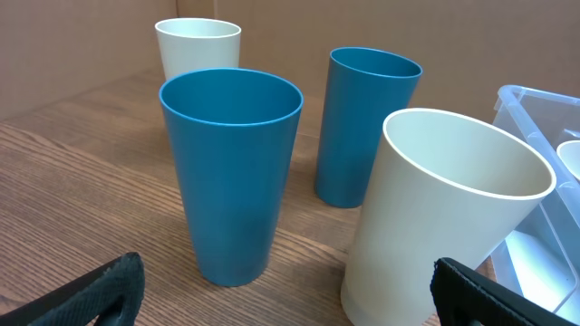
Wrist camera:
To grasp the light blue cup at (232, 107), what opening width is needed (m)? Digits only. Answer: 0.076
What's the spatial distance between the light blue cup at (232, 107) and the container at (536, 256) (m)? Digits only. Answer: 0.361
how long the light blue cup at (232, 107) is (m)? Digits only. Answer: 0.165
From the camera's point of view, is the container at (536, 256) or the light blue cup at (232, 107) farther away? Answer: container
